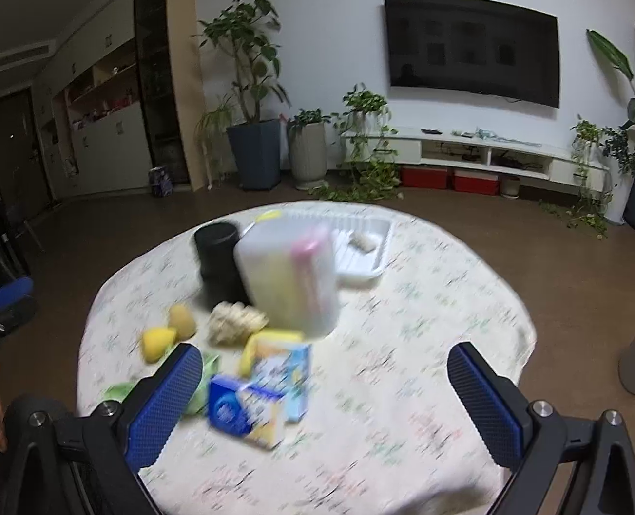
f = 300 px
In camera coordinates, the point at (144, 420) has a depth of 0.06 m.
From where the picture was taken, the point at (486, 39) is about 1.42 m away.
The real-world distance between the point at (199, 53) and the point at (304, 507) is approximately 3.02 m.
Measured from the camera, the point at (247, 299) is 0.40 m away.
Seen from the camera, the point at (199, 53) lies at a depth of 2.11 m.
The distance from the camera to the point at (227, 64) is 2.11 m.
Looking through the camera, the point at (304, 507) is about 0.18 m away.
